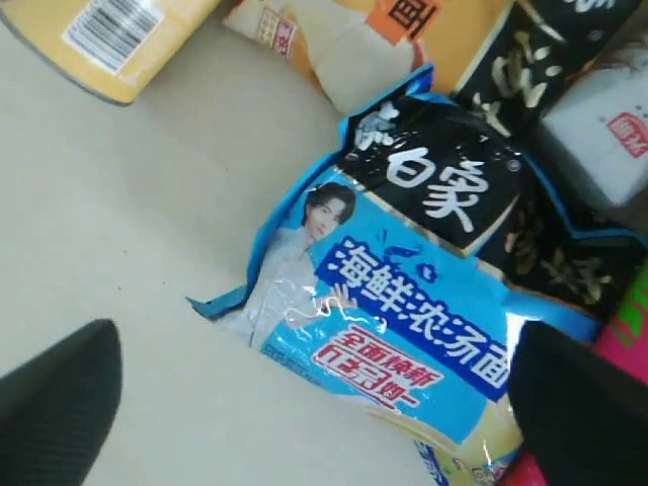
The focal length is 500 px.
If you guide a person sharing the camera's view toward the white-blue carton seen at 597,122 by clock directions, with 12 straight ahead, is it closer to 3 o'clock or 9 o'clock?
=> 3 o'clock
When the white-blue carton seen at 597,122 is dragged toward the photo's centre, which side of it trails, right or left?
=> Right
